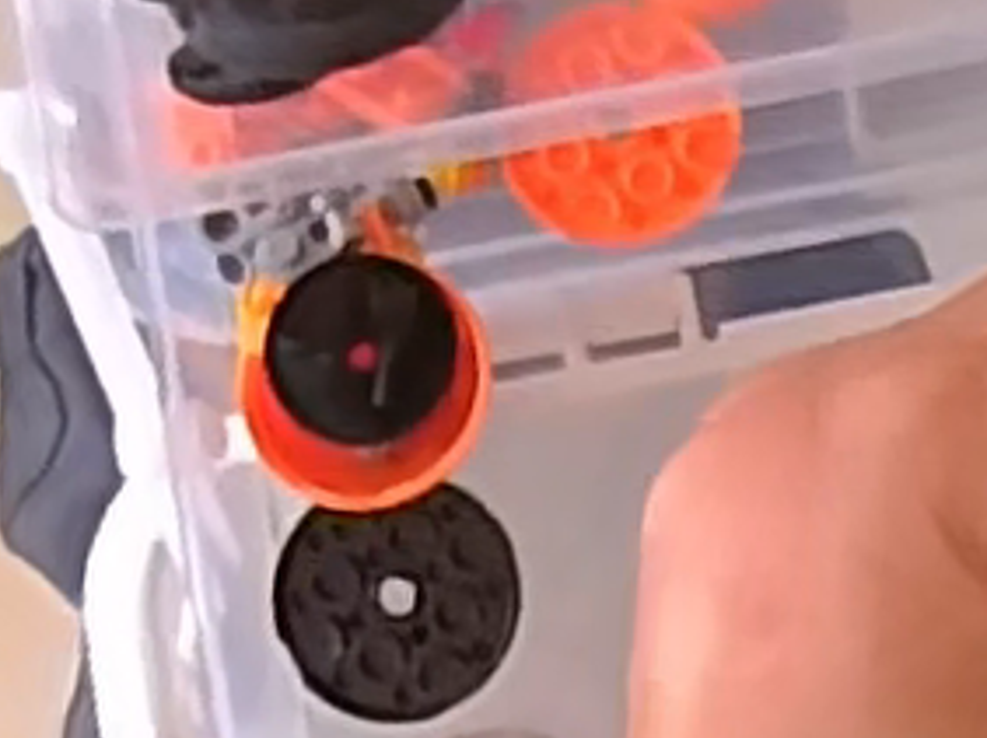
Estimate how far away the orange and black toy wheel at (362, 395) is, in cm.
26.9
